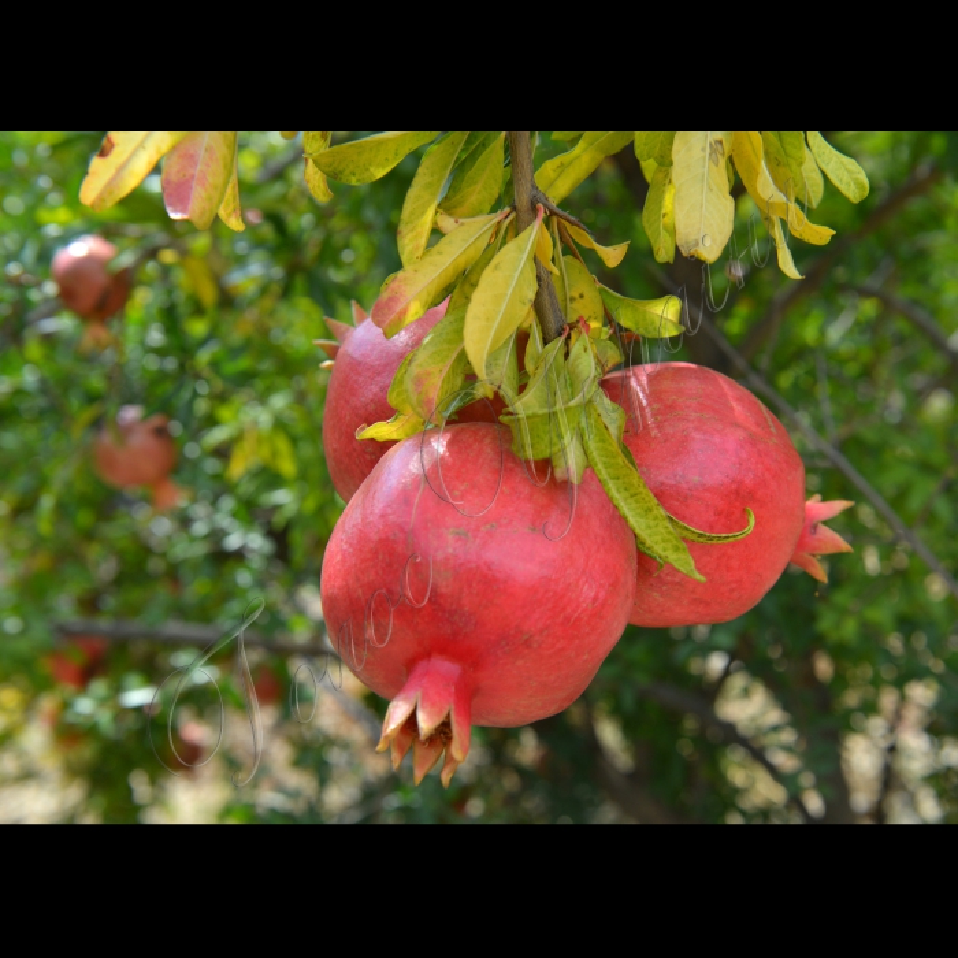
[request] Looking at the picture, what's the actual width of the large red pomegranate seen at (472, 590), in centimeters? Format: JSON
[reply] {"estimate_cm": 9.4}
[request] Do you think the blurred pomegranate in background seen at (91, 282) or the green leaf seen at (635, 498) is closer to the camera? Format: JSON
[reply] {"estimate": "green leaf"}
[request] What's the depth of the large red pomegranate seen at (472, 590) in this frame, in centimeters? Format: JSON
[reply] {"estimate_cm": 44.2}
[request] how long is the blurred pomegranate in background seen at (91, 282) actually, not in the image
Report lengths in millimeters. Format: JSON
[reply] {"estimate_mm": 80}
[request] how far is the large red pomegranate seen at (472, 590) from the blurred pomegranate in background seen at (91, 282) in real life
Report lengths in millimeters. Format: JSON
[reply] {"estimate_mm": 768}
